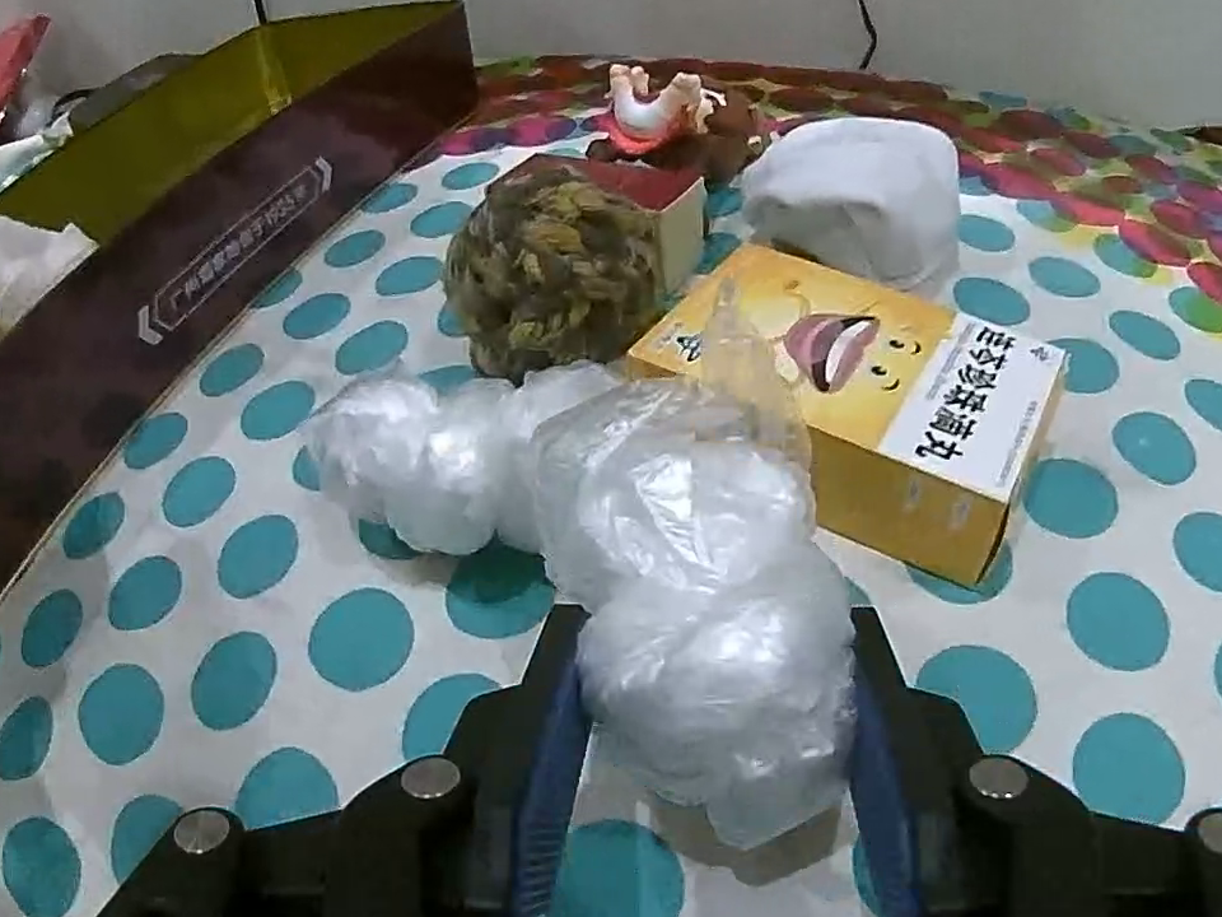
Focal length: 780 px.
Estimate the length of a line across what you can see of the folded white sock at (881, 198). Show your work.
Physical size ~ 6.3 cm
Opposite edges: (757, 158), (959, 223)
Size in the image = sqrt((959 - 757)**2 + (223 - 158)**2) = 212 px
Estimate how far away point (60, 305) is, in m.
0.162
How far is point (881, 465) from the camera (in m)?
0.146
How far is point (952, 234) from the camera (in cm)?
22.4
